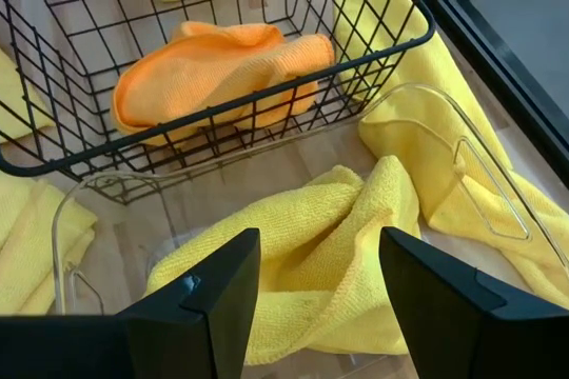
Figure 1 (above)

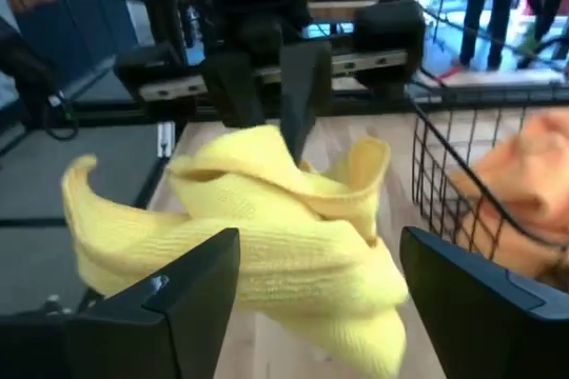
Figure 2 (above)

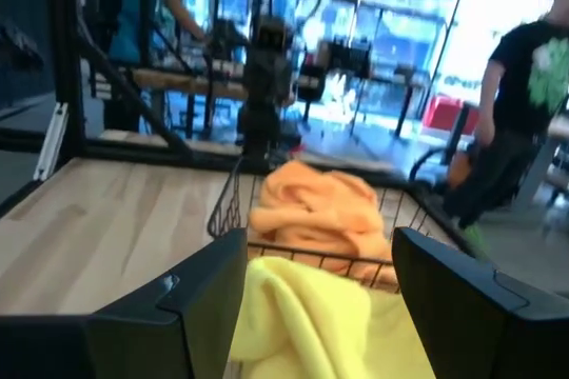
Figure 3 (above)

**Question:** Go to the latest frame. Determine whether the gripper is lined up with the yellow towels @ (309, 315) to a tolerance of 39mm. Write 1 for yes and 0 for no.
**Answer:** 0

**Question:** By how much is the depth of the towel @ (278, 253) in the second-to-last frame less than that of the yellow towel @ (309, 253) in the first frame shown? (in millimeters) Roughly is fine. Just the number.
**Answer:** 96

